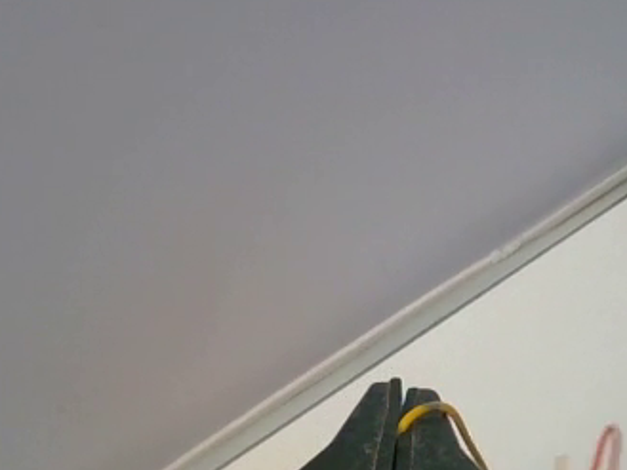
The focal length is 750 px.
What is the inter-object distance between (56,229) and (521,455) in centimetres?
39.9

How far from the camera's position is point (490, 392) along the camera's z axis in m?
0.640

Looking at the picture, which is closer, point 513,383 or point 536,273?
point 513,383

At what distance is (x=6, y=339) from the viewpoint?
612 mm

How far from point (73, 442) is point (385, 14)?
45.7 centimetres

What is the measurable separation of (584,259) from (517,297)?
0.248 feet

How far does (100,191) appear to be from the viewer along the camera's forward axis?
0.574 metres

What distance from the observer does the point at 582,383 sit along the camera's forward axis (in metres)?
0.608

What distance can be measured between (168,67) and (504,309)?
36.7 cm

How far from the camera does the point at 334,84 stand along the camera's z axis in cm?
59.6

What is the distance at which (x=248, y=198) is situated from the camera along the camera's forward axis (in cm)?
62.3

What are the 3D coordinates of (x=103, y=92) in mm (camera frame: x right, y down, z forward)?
(-136, -93, 537)

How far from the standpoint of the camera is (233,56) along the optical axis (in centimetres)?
55.5

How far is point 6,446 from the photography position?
66.6 cm

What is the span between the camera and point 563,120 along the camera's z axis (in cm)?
70.6

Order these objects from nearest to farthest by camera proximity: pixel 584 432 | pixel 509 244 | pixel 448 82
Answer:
pixel 584 432 → pixel 448 82 → pixel 509 244

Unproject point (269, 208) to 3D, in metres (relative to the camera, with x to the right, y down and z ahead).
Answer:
(-0.034, -0.021, 0.635)

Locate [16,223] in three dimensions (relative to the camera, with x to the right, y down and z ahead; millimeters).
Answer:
(-206, -6, 565)

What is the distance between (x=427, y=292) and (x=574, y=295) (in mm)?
153

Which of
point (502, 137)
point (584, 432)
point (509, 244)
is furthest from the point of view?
point (509, 244)

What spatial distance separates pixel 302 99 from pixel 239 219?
0.112 metres

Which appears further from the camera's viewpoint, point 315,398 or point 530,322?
point 315,398
